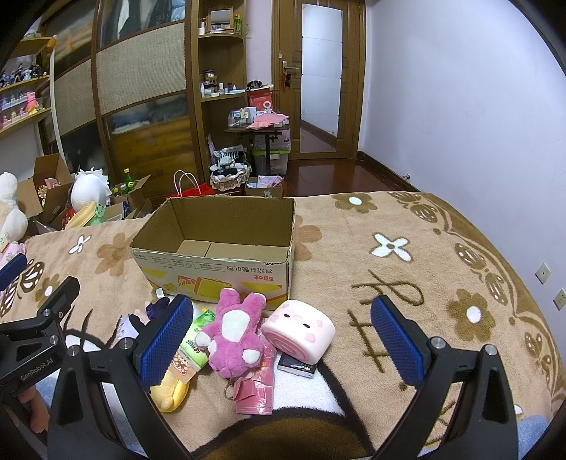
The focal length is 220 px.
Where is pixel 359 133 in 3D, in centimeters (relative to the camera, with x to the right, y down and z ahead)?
(83.9, -109.5, 207.6)

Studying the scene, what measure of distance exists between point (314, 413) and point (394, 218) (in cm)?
45.7

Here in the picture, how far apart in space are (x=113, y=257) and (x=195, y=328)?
13.27 inches

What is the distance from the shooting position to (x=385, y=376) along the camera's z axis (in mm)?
222

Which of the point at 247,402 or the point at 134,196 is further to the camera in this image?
the point at 134,196

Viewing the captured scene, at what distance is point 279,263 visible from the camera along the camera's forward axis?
249 millimetres

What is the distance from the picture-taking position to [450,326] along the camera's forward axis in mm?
258

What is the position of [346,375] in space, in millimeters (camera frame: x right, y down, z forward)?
(83, 182, 232)

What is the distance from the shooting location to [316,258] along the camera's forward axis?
402mm

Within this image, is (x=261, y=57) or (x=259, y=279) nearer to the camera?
(x=259, y=279)

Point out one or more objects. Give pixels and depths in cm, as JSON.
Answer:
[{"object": "yellow dog plush", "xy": [170, 389], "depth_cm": 18.7}, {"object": "pink packet", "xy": [256, 389], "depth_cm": 20.6}, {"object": "small black card", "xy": [297, 366], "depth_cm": 23.0}, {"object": "pink roll-cake squishy", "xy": [301, 331], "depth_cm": 21.8}, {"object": "pink plush rabbit", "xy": [235, 333], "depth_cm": 23.1}, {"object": "green snack packet", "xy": [190, 343], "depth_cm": 22.7}]

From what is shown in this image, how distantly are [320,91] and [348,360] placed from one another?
2.142 m

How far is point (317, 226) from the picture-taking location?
0.473 metres

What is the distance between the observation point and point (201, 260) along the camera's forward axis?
10.12 inches

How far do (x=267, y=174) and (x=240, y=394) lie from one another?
1407 mm

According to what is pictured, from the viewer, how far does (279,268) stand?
0.833 ft

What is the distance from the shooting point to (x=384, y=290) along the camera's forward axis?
1.075ft

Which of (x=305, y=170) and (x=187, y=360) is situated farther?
(x=305, y=170)
